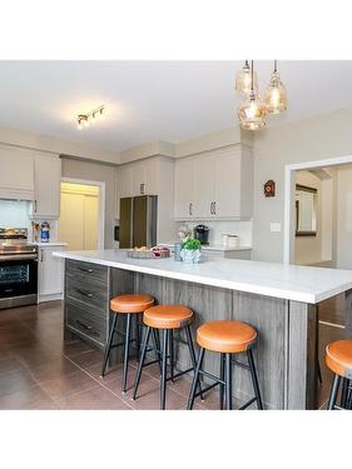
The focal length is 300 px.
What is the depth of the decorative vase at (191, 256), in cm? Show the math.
Endpoints: (180, 255), (201, 255)
True span ≈ 16.6 cm
Span in the image = 201 − 180 = 21 px
Distance from the camera = focal length × true span ÷ span in the image = 300 × 16.6 ÷ 21 = 237.1 cm
